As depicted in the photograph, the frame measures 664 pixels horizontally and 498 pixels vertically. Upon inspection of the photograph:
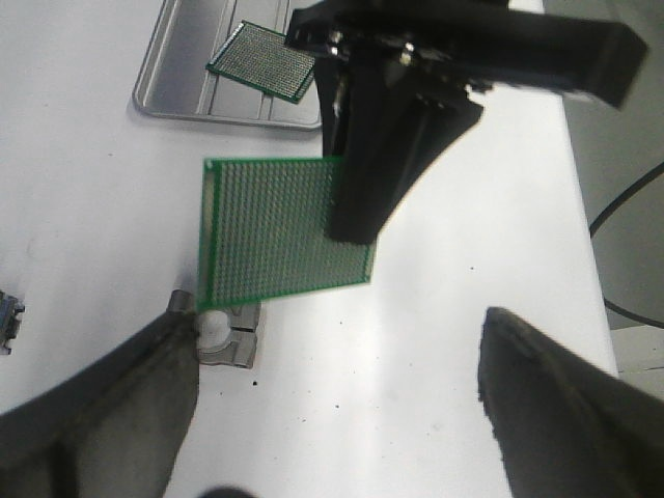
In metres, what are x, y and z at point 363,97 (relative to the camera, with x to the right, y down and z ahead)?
(0.011, -0.047, 0.186)

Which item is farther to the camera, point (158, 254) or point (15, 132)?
point (15, 132)

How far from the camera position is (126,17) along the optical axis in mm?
427

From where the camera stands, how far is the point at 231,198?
0.18 metres

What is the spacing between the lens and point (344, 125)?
8.05 inches

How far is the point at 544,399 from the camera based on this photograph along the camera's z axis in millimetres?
84

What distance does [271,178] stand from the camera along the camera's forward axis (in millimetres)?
187

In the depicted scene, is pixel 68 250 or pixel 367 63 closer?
pixel 367 63

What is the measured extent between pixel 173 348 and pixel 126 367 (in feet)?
0.04

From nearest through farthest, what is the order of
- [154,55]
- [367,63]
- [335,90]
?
[367,63] < [335,90] < [154,55]

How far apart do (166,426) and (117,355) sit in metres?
0.02

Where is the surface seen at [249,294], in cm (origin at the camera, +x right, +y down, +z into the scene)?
(-3.3, 2.7, 20.4)

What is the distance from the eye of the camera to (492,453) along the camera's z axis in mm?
278

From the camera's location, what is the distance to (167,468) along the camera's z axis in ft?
0.32

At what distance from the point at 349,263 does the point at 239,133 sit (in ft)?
0.63

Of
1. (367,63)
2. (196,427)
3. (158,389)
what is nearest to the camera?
(158,389)

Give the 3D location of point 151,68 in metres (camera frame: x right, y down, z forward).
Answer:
(-0.140, -0.121, 0.395)

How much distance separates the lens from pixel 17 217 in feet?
1.09

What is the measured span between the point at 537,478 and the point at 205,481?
22.4 cm

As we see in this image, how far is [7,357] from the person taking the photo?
0.953ft

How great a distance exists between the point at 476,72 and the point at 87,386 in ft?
0.46

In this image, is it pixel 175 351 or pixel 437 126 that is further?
pixel 437 126

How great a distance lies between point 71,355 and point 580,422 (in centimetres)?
29.0
